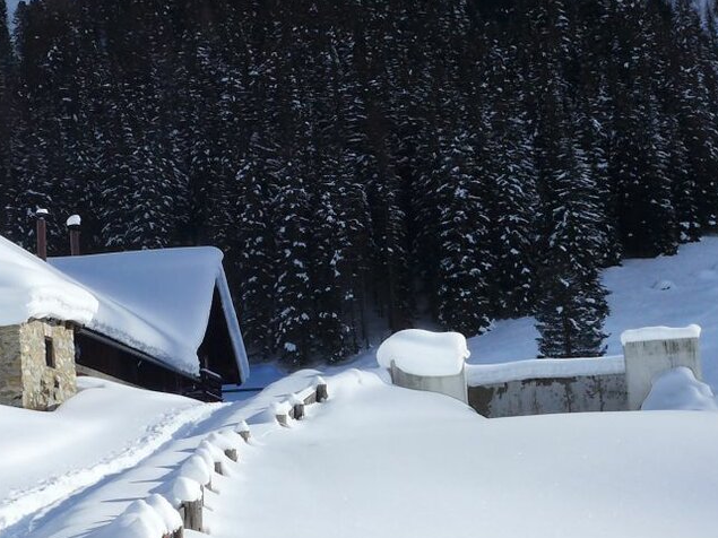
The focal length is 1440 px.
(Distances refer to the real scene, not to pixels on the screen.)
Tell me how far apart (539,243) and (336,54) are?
776 inches

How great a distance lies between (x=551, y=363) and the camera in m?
17.3

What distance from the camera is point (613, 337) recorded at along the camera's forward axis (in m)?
47.2

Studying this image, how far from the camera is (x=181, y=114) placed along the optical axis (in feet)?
213

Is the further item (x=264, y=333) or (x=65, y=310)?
(x=264, y=333)

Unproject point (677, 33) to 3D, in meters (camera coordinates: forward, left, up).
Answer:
(78.70, -16.26, 12.25)

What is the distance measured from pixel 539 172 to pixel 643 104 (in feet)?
24.1

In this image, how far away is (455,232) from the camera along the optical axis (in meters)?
52.6

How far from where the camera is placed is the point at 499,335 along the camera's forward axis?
50.0 meters

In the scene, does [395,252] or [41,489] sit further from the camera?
[395,252]

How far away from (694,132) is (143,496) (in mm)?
56173

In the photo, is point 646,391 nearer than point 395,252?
Yes

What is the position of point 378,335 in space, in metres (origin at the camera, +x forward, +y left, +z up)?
(55.86, -0.68, -2.52)

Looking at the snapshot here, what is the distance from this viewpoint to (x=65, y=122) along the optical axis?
68.9m

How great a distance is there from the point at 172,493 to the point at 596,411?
8.16m

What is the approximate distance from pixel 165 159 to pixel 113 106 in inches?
297

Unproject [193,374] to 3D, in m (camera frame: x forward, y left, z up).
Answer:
(27.34, 3.12, -2.02)

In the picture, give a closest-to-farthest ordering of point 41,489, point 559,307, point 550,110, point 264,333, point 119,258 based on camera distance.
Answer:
point 41,489 < point 119,258 < point 559,307 < point 264,333 < point 550,110

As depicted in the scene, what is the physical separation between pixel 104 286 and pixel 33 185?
32.7 meters

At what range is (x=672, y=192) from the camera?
198 feet

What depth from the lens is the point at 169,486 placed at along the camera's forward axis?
1036 cm

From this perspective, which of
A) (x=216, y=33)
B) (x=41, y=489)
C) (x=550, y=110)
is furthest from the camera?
(x=216, y=33)

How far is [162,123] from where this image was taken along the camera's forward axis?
6508 cm
